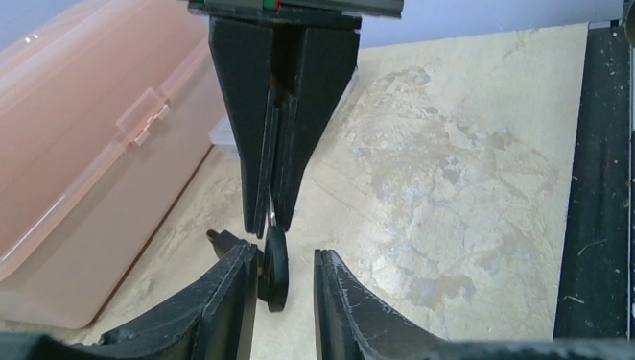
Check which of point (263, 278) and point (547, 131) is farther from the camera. Of point (263, 278) and point (547, 131), the one farther from the camera is point (547, 131).
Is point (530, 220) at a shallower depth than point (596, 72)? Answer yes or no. Yes
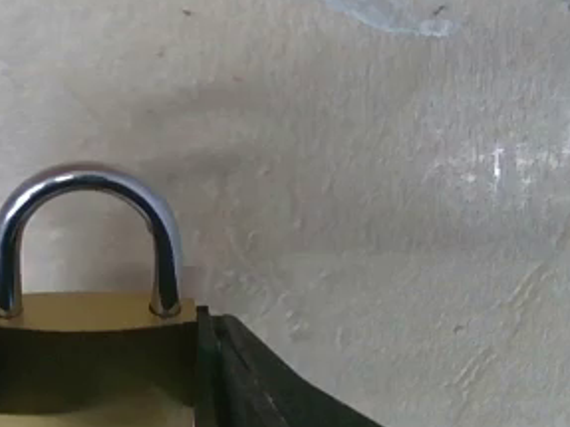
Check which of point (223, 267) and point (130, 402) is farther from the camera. Of point (223, 267) and point (130, 402), the one farther from the camera is point (223, 267).
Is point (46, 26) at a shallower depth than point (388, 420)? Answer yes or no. Yes
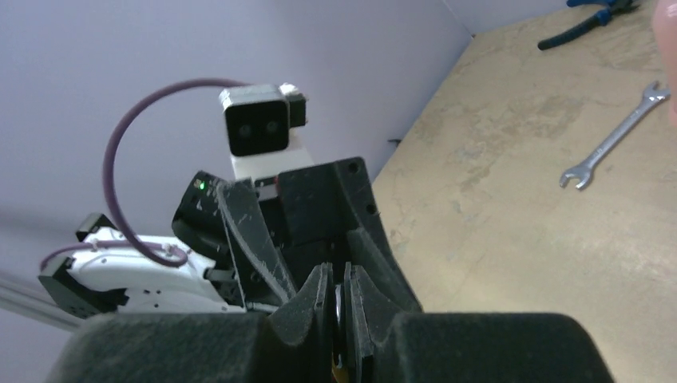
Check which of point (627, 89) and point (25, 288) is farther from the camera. Of point (627, 89) and point (25, 288), the one farther from the camera is point (25, 288).
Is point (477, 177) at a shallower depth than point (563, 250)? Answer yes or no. No
